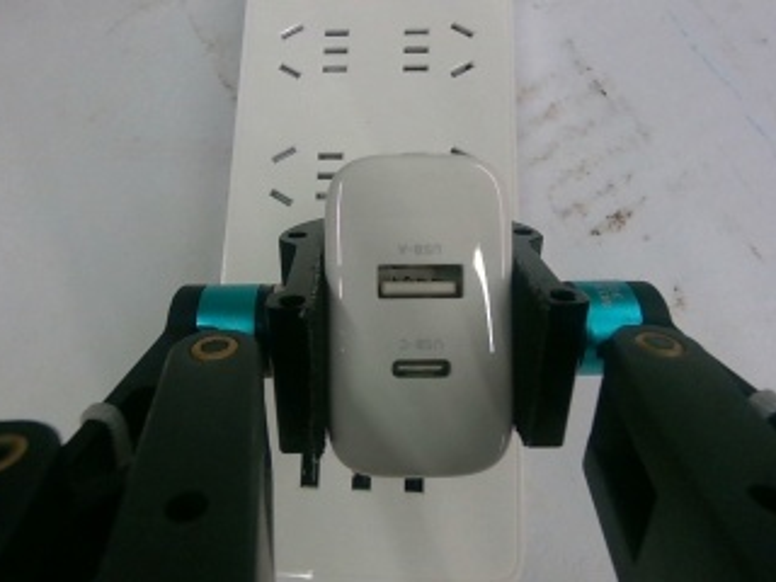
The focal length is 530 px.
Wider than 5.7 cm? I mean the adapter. no
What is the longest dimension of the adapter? about 5.9 cm
